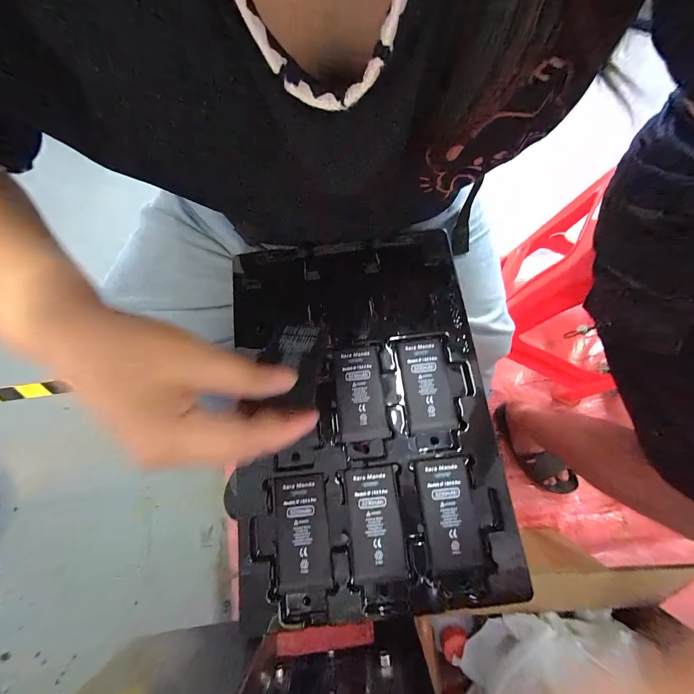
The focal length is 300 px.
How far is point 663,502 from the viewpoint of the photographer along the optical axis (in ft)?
1.354

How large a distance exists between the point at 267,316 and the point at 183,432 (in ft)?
0.595

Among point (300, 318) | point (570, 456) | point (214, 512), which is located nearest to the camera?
point (300, 318)

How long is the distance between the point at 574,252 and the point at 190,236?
62.7 centimetres

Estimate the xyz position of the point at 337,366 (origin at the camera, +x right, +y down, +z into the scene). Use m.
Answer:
(-0.009, 0.018, 0.284)

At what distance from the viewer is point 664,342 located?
36.9 centimetres

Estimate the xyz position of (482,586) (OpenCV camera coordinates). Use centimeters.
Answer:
(10.3, 18.3, 23.0)

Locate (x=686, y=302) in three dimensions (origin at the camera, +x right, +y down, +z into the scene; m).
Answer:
(0.391, -0.051, 0.346)

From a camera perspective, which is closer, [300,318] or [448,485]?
[448,485]

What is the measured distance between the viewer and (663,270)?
0.377 metres

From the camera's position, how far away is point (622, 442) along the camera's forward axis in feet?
1.648

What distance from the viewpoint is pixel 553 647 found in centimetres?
44.6

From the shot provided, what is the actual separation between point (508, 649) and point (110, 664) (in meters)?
0.916

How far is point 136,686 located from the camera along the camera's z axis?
2.245 feet

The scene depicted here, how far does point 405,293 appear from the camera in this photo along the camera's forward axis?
30.4cm

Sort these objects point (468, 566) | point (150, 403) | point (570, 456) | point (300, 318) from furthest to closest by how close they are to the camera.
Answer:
point (570, 456) → point (300, 318) → point (468, 566) → point (150, 403)

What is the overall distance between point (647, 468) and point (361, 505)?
48.1 centimetres

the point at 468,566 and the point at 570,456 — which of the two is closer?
the point at 468,566

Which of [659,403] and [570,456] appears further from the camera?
[570,456]

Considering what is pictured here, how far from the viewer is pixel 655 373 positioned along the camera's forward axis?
1.260 ft

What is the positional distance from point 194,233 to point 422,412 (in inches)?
13.25

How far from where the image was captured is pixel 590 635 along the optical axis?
460mm

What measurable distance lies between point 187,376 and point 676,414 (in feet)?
1.735
